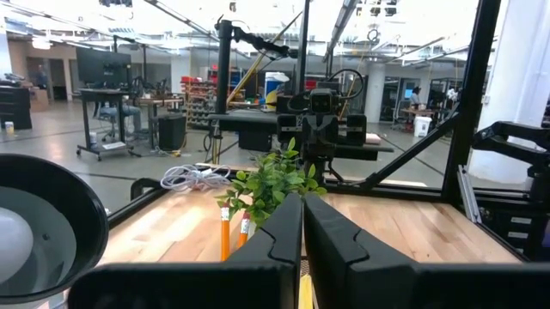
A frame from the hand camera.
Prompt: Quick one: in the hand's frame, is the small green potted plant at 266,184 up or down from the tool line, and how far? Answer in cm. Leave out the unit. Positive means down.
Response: 14.0

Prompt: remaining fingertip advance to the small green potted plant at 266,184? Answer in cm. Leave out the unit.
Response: 31.0

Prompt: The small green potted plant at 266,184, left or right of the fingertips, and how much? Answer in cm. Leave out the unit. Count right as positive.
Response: -2.9

